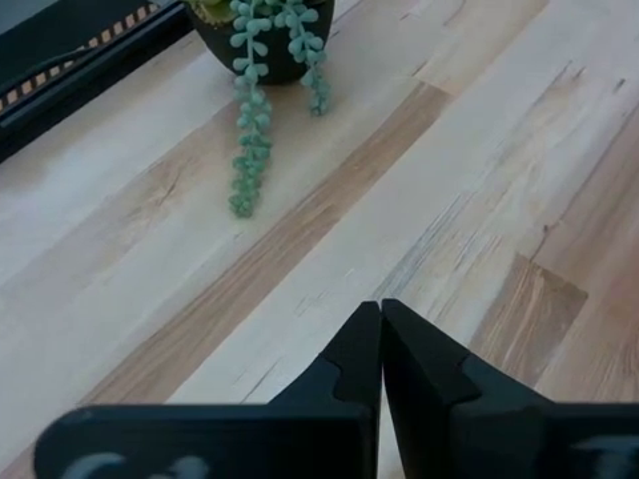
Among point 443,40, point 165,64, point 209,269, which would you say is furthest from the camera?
point 165,64

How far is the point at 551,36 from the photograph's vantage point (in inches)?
12.39

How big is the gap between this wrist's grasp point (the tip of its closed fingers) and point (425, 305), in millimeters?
121

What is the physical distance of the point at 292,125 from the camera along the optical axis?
0.986 ft

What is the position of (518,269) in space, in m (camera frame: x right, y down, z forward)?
(0.106, 0.016, 0.225)

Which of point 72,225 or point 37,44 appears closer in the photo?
point 72,225

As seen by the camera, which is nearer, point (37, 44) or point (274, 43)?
point (274, 43)

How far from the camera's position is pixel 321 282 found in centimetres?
23.7

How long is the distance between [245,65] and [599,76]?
0.241m

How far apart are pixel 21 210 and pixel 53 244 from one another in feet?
0.136

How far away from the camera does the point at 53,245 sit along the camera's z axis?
0.274 meters

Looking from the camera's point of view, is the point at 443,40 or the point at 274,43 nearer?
the point at 274,43

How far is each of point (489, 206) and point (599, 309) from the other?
3.09 inches

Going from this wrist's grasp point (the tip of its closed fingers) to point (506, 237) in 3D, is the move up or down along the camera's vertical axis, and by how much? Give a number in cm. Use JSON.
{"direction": "up", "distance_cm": 2.1}

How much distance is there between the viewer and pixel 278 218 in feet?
0.860

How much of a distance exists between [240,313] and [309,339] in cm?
4.1

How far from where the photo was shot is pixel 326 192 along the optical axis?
268 millimetres

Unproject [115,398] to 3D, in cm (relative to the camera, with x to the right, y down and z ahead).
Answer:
(-10.2, 8.0, 21.9)

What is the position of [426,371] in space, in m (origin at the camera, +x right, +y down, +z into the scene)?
(0.017, 0.021, 0.068)

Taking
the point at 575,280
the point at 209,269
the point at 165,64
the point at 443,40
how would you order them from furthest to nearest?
the point at 165,64, the point at 443,40, the point at 209,269, the point at 575,280

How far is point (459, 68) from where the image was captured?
31.0 cm

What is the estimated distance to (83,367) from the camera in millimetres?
230

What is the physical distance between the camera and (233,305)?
0.237m

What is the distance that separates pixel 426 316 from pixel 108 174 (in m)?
0.229

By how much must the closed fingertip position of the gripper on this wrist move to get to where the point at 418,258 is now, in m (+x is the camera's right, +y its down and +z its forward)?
(0.040, -0.010, 0.127)

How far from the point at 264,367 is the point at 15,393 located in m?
0.131

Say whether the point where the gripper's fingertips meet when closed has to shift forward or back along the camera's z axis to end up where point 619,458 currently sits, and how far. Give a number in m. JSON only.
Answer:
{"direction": "back", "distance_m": 0.074}
